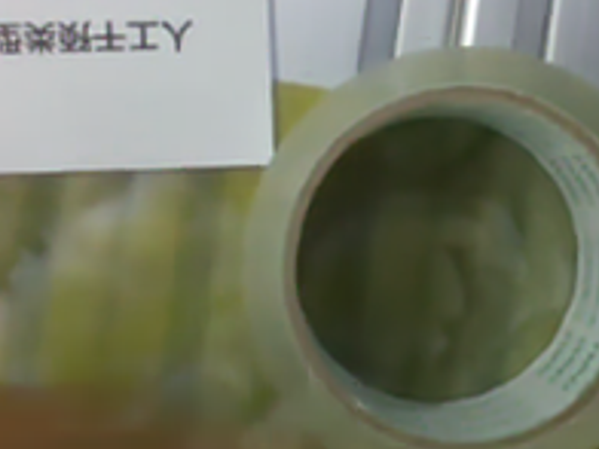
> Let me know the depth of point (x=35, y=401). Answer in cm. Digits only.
36
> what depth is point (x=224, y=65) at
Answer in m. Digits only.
0.36
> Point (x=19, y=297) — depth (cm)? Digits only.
36
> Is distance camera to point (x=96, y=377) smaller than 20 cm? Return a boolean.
False
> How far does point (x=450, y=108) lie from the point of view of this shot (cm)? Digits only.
32
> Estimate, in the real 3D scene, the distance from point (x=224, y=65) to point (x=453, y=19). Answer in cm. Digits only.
6
